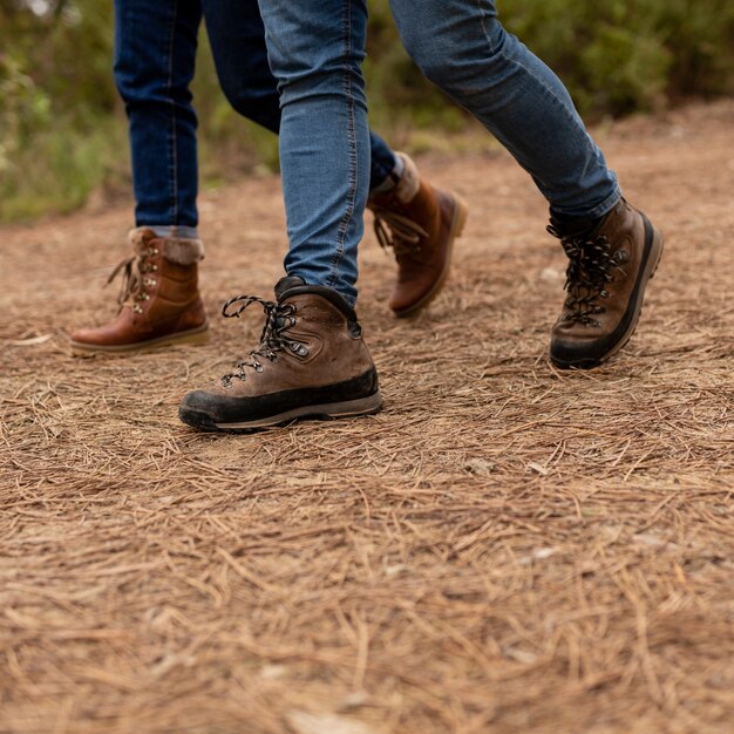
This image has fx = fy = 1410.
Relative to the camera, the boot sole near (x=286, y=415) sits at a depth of 7.1 feet.
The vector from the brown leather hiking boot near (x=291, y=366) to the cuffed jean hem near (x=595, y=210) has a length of 1.9 feet.
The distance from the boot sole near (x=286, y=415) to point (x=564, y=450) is 1.4 feet.
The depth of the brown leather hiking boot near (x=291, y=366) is 7.0 feet.
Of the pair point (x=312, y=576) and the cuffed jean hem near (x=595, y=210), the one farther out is the cuffed jean hem near (x=595, y=210).
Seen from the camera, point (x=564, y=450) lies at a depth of 6.6 feet.
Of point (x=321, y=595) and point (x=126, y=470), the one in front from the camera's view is point (x=321, y=595).
